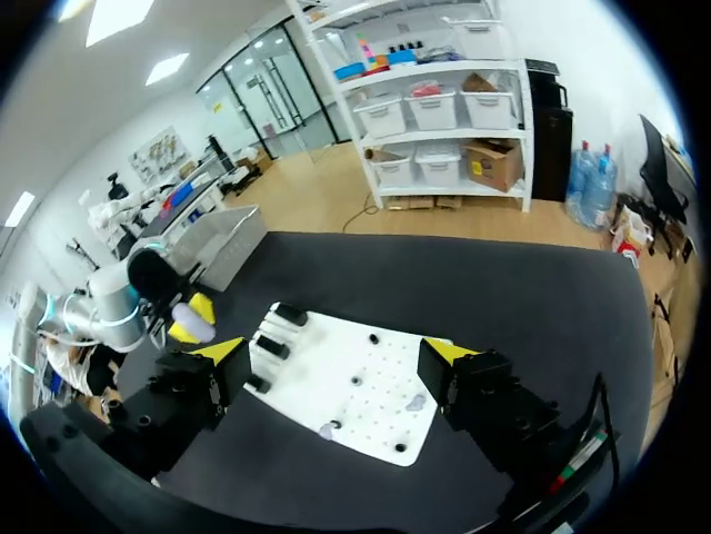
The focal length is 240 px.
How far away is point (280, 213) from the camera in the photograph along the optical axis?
2.420m

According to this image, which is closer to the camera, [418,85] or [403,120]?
[418,85]

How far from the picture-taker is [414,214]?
164.0 cm

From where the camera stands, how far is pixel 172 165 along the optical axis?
3146 millimetres

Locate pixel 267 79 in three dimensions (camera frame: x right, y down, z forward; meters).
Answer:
(-1.224, -2.950, 2.877)

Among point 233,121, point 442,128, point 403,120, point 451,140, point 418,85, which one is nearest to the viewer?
point 418,85

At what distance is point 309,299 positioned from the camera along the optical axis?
389 mm

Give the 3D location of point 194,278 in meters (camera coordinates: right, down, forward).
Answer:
(-0.211, 0.028, 0.291)

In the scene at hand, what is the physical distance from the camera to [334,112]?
10.244 ft

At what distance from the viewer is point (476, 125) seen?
1020 millimetres

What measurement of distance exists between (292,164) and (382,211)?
2.331 meters

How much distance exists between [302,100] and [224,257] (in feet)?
11.675

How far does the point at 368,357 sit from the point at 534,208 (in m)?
1.697

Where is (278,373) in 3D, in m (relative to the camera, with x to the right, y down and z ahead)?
(-0.091, 0.163, 0.300)

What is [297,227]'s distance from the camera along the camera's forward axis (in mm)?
2082

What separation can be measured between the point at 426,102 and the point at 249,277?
49.41 inches

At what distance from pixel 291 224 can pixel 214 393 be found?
2178 millimetres

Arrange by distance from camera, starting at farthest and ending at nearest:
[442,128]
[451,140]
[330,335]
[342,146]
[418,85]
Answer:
[342,146] → [451,140] → [442,128] → [418,85] → [330,335]

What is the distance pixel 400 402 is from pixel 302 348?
0.158 meters

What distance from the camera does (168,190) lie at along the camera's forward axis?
1.524m

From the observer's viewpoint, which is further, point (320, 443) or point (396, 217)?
point (396, 217)

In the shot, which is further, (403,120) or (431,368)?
(403,120)

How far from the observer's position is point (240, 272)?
0.528 m
